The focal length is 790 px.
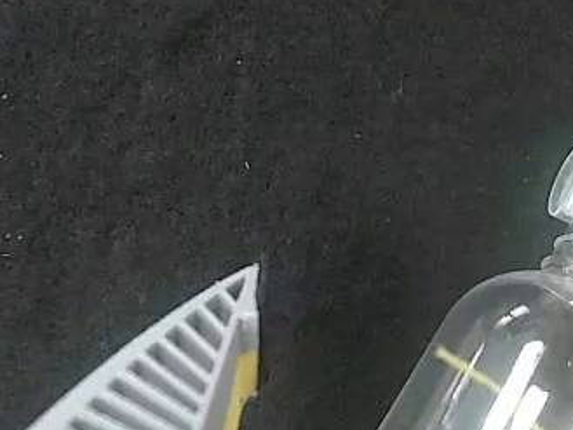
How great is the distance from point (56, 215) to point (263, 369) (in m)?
0.056

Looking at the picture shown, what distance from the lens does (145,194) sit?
17.8cm

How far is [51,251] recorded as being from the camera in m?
0.174

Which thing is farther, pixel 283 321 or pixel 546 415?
pixel 283 321

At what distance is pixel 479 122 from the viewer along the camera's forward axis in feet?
0.609

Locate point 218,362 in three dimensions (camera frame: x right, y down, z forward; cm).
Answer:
(-0.9, 2.1, 11.3)

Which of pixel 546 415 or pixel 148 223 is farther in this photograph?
pixel 148 223

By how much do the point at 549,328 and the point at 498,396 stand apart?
0.050 feet

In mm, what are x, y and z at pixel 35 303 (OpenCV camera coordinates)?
(-52, 18, 172)

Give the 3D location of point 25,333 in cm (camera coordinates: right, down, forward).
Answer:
(-5.3, 2.4, 17.1)

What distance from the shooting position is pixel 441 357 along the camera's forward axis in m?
0.139

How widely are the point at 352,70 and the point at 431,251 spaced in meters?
0.047

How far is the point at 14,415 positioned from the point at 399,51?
0.116 m

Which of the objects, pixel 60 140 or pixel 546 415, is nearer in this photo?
pixel 546 415

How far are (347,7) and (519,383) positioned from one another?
100 millimetres

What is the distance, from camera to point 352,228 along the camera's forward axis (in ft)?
0.587

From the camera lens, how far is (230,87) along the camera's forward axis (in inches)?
7.23

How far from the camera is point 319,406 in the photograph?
17.1cm

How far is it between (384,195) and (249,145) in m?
0.033

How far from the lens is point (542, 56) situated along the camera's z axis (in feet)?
0.624

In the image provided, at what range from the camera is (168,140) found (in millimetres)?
180
